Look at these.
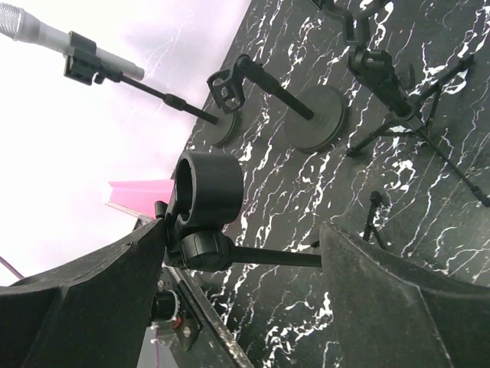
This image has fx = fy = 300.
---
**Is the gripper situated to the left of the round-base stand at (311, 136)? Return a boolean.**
true

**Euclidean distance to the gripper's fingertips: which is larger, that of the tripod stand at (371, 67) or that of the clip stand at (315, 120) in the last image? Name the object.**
clip stand

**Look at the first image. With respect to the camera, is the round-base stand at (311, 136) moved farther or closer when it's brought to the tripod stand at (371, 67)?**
closer

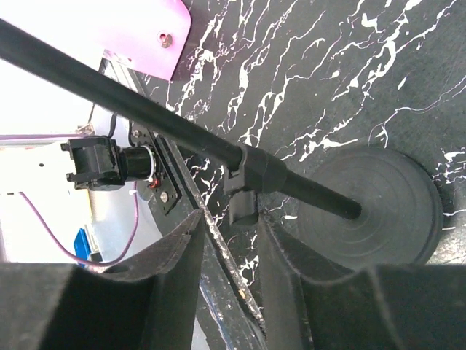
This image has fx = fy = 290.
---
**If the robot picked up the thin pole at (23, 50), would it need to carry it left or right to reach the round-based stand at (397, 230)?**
right

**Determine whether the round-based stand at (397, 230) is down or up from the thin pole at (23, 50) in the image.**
down

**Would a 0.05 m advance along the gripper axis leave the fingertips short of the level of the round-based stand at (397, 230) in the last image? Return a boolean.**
false

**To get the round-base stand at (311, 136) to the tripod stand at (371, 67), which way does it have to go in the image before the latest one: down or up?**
up

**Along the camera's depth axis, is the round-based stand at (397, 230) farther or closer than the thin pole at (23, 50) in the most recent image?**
farther

